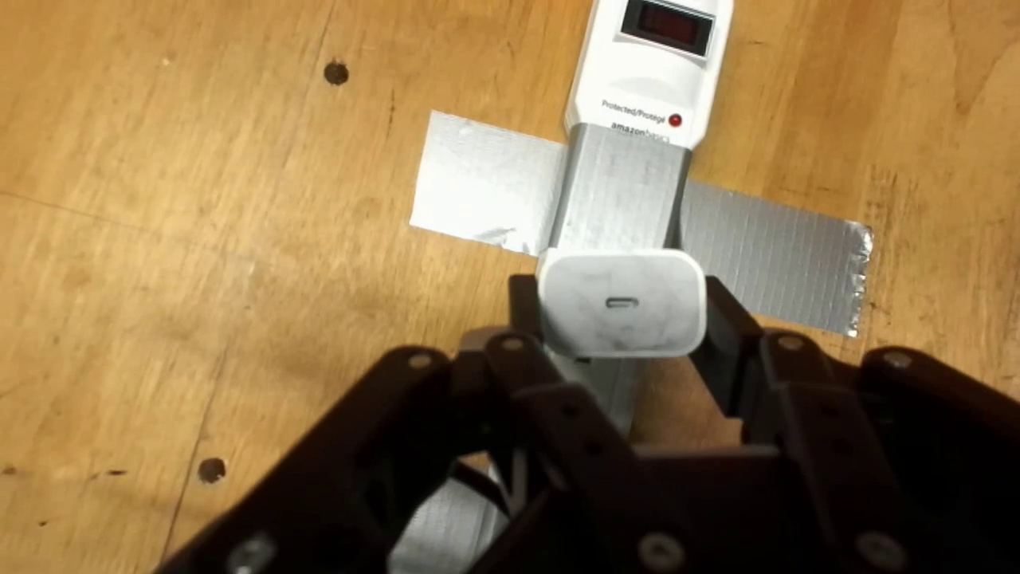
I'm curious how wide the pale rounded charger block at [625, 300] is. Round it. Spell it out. three centimetres
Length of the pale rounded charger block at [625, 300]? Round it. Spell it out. four centimetres
